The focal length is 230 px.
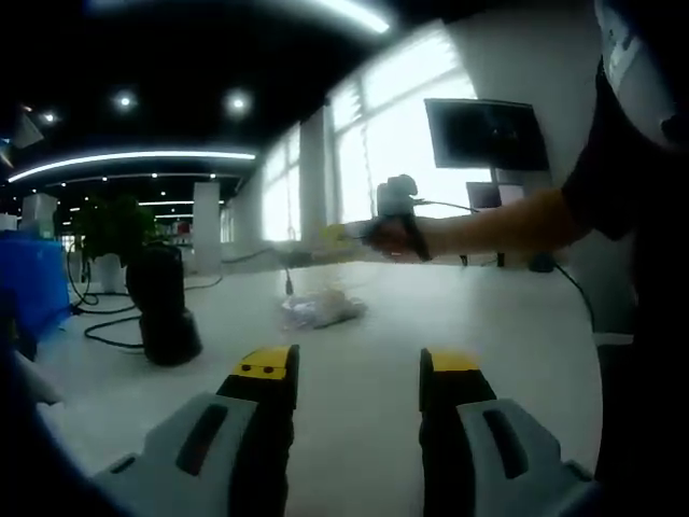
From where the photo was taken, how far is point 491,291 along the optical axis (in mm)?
438

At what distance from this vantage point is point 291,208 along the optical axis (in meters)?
3.268

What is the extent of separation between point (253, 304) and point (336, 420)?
0.411 meters

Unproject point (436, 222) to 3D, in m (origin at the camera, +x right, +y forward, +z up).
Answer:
(0.142, 0.357, 0.058)

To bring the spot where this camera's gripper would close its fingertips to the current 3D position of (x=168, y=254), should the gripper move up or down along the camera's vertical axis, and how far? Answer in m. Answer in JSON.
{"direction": "up", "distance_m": 0.054}

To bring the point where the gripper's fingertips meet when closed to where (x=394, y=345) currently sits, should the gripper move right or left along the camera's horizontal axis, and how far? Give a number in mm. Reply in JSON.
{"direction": "right", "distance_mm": 59}

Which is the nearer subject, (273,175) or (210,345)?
(210,345)

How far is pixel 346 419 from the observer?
148 millimetres

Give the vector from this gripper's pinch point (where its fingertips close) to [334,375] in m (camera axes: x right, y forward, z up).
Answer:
(-0.014, 0.090, -0.071)

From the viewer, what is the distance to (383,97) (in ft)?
5.527

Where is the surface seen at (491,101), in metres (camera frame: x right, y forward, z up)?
(0.696, 0.774, 0.768)

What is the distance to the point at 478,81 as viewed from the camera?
1004 millimetres

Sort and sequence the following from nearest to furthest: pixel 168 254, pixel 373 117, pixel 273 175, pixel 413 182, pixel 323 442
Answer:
pixel 323 442 → pixel 168 254 → pixel 413 182 → pixel 373 117 → pixel 273 175

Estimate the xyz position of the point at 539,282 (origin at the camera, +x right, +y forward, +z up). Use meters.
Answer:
(0.477, 0.429, -0.063)

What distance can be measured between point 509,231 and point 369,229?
229 mm

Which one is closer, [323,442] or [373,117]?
[323,442]

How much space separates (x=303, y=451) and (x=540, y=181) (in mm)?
1340

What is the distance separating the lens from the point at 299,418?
0.148 metres

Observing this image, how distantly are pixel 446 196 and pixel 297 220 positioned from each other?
2161 millimetres

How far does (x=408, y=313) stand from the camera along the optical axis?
0.379 metres

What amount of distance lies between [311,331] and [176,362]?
21.1 cm

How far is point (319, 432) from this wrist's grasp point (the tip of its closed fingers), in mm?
82

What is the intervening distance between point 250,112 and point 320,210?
5.857 ft

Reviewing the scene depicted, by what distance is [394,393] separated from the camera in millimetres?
176

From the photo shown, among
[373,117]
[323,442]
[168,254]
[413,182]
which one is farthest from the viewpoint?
[373,117]

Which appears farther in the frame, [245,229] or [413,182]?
[245,229]

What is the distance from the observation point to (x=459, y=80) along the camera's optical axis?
111.3cm
